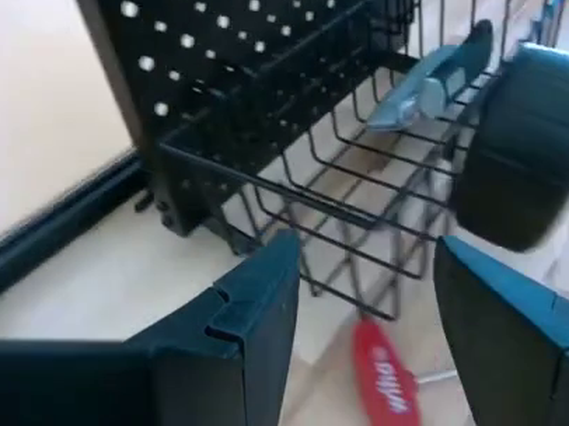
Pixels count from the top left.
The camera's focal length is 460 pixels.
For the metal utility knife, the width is 38 mm.
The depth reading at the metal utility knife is 362 mm.
